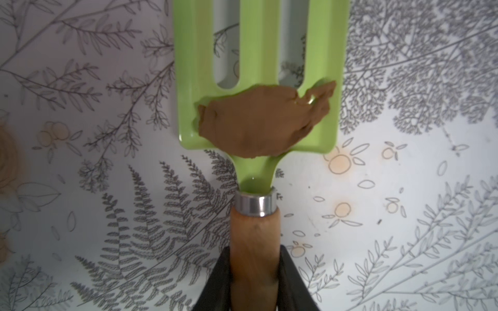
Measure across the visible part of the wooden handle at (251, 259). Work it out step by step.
Physical span ≈ 2.1 cm
Edge pixels: (230, 259), (279, 259)
Span in pixels = 279 - 230 = 49 px
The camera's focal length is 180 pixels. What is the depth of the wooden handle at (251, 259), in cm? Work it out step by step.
Distance from the camera = focal length × physical span / span in pixels = 180 × 2.1 / 49 = 7.7 cm
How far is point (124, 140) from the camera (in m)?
0.093
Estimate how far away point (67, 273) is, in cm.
10.9
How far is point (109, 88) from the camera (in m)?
0.088
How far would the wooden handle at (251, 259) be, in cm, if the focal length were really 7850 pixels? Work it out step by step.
Distance from the camera = focal length × physical span / span in pixels = 7850 × 2.1 / 49 = 336.4 cm
